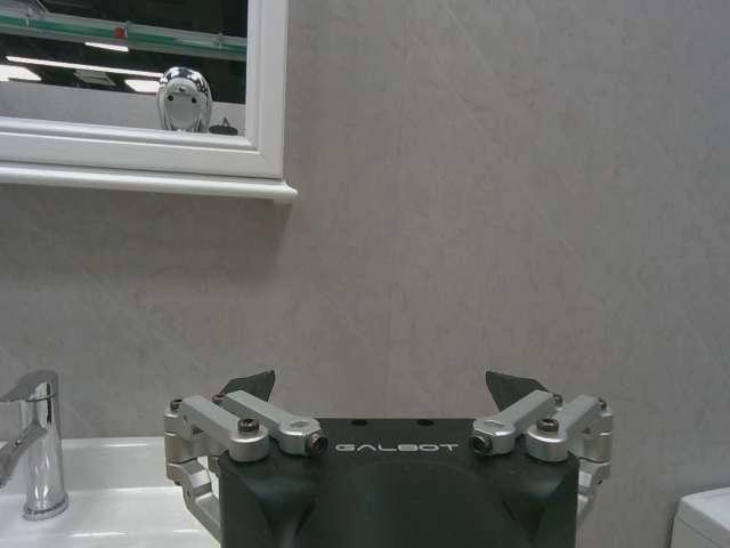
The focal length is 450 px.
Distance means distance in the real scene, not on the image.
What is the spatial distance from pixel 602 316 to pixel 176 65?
75.8cm

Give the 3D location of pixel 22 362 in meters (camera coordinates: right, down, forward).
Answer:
(-0.467, 0.119, 0.600)

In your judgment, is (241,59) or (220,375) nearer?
(241,59)

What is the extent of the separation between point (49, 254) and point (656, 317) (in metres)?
0.97

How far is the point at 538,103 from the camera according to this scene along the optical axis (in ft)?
2.26

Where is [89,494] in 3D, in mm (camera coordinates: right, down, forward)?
(-371, 300, 596)

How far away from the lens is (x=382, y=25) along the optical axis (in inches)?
25.19

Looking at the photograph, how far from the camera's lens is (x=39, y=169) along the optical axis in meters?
0.49

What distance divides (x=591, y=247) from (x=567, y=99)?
243 mm

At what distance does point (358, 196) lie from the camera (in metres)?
0.66

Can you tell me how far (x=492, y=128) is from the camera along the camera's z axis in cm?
68.3

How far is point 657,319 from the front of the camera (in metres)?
0.77

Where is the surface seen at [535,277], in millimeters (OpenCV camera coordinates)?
(291, 2, 722)

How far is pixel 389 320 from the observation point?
691 millimetres

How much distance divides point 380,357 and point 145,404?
357 mm

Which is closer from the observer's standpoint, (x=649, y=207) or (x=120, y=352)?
(x=120, y=352)

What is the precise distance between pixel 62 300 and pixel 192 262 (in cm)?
18.3

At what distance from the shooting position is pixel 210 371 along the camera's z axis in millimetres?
652

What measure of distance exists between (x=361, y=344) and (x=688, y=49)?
2.388ft

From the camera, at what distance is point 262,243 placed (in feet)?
2.12

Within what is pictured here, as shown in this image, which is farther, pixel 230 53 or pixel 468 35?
pixel 468 35
